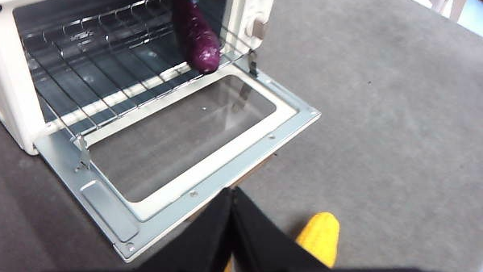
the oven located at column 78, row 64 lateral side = left
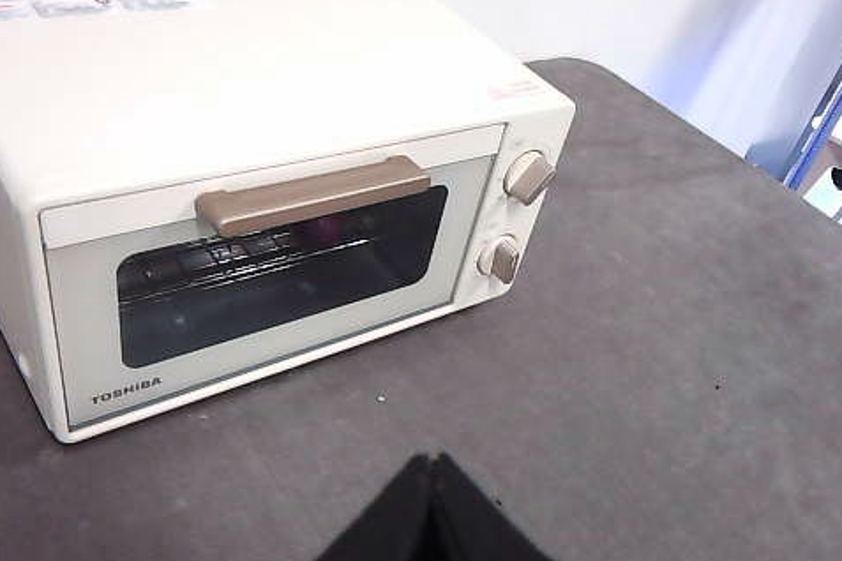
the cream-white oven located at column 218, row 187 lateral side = left
